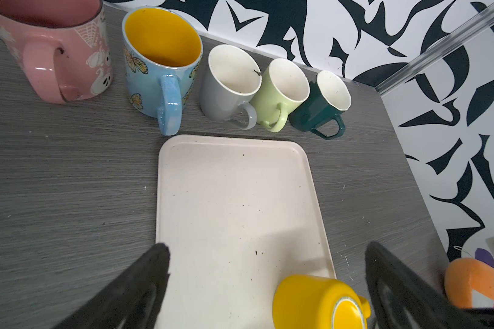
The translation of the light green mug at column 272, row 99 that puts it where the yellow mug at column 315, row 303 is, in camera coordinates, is 2 inches to the right, 9 inches down and 4 inches back.
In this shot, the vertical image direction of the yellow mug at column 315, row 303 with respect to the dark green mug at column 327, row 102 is down.
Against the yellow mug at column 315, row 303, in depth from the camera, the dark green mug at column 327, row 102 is farther.
